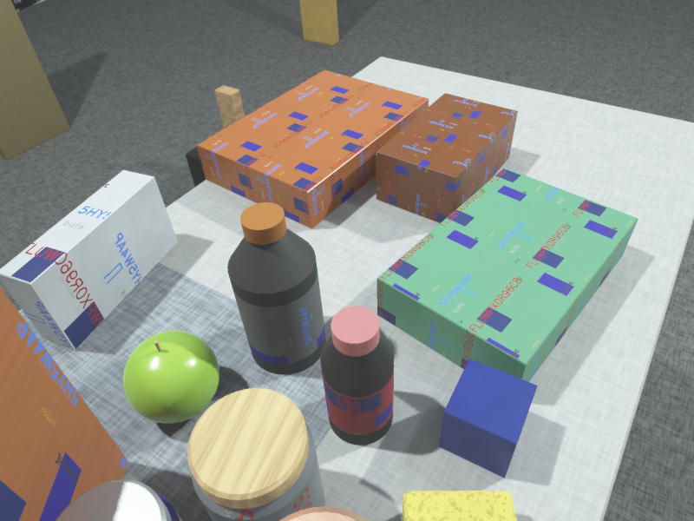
[request] camera to the jar near (x=254, y=458) distance pls
[m] A rough figure will do. Number only.
[reply] 0.27
[request] camera to the cube near (x=486, y=417) distance pls
[m] A rough figure will do. Number only.
[reply] 0.34
[request] camera to the box near (x=91, y=259) distance pls
[m] A rough figure will do. Number only.
[reply] 0.45
[request] camera to the surface at (x=364, y=511) distance pls
[m] A rough figure will do. Number only.
[reply] 0.34
[request] camera to the surface at (x=461, y=494) distance pls
[m] A rough figure will do. Number only.
[reply] 0.32
